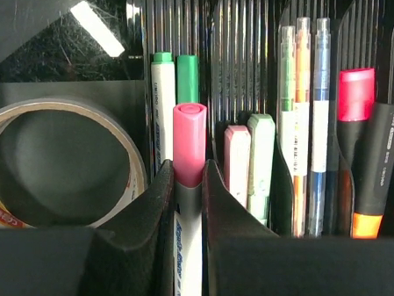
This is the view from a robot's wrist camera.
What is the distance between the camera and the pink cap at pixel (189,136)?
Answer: Maybe 0.128 m.
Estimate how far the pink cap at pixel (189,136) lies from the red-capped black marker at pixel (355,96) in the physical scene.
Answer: 0.144 m
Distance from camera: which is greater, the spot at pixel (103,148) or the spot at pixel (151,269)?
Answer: The spot at pixel (103,148) is more distant.
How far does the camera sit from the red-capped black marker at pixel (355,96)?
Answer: Around 0.219 m.
